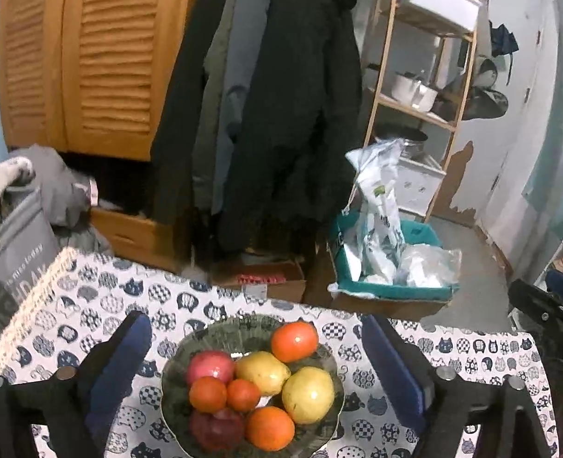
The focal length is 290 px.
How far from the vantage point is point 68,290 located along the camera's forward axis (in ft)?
1.279

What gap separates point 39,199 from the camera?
410 mm

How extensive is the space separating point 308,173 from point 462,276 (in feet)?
3.916

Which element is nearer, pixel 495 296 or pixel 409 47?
pixel 409 47

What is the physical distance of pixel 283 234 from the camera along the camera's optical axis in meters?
0.984

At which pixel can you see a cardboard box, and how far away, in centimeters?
[257, 279], 86.6 centimeters

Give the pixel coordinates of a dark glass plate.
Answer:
(317, 445)

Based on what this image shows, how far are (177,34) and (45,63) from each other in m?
0.449

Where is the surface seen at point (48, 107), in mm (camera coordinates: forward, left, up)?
(582, 689, 378)

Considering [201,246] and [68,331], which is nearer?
[68,331]

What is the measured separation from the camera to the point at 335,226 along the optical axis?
0.742m

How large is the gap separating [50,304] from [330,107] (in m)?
0.685

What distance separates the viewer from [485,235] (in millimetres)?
1676

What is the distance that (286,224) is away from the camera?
75.3 cm

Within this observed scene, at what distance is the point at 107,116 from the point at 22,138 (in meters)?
0.434

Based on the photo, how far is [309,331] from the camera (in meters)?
0.364

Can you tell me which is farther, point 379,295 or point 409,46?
point 409,46

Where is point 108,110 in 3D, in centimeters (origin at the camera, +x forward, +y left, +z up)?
(61.0, 45.5, 32.2)

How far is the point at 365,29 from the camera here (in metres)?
0.838
